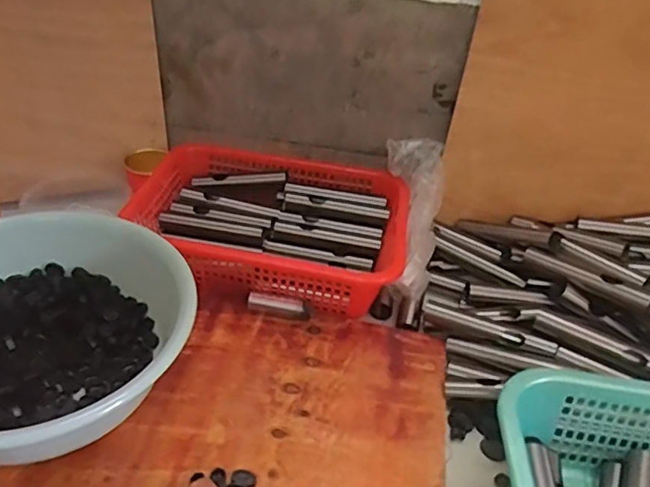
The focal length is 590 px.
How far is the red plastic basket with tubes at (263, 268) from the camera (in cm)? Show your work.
Endpoints: (123, 206), (407, 254)
Actual size ≈ 38.1 cm
Size in pixels = √((407 − 123)² + (254 − 206)²) = 288 px
Distance = focal length × actual size / size in pixels = 590 × 38.1 / 288 = 78.1 cm
